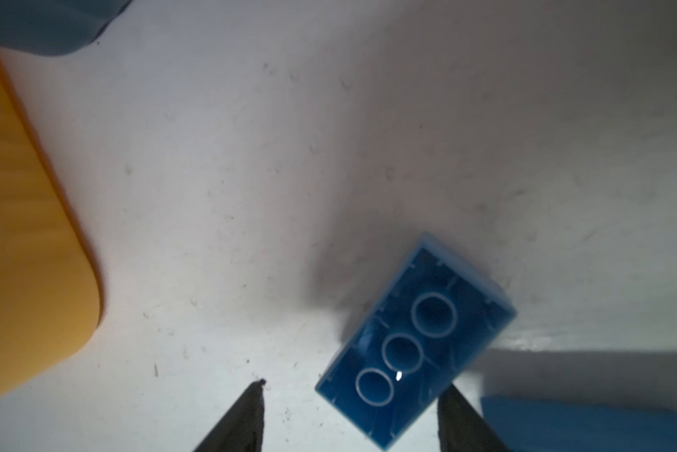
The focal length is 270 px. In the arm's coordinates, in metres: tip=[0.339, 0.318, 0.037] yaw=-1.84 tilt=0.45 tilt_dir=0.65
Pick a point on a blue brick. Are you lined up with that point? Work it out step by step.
Blue brick: at (443, 309)
Going straight down, the gripper lands at: (351, 390)
Offset right in the picture ≈ 0.029 m
Offset up in the picture ≈ 0.032 m
Picture right, in the arm's axes = (cos(yaw), sin(yaw)) = (cos(-1.84), sin(-1.84)) = (-0.266, -0.964)
Picture up, in the arm's axes = (-sin(yaw), cos(yaw)) = (0.964, -0.266)
Move = offset right * picture right + offset up * picture up = 0.029 * (-0.266, -0.964) + 0.032 * (0.964, -0.266) = (0.023, -0.036) m
Goal = tip + move = (0.339, 0.318) + (0.023, -0.036) = (0.362, 0.282) m
Distance to move = sqrt(0.023^2 + (-0.036)^2) = 0.043 m
Lined up (within 0.02 m)? 0.043 >= 0.02, so no
